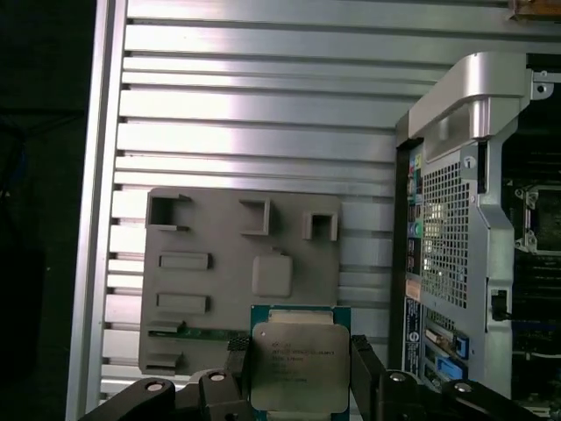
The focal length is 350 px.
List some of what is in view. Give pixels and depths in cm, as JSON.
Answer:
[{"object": "slatted metal table", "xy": [263, 132], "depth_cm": 40.3}, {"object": "grey fixture block", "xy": [241, 264], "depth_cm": 38.9}, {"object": "cpu", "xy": [298, 359], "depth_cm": 15.0}]

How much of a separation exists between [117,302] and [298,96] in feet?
1.038

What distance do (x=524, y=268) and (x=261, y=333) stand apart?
348 millimetres

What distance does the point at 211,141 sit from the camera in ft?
1.323

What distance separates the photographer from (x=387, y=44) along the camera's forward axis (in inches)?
15.90

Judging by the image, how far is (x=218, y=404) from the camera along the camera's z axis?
9.2 cm

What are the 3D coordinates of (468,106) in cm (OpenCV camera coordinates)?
(13.5, -7.6, 24.5)

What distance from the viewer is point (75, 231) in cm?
123.8

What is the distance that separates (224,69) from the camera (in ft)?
1.335

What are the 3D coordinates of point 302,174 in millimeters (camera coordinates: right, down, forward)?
(28, -45, 400)

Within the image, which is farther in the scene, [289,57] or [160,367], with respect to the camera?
[289,57]

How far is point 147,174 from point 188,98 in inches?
3.96

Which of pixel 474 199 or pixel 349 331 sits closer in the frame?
pixel 349 331

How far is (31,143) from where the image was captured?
1256 millimetres

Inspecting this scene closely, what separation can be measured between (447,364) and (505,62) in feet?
0.716

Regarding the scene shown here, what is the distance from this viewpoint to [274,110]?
1.324ft

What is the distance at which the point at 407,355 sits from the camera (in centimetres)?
37.1

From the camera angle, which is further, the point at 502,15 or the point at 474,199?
the point at 502,15
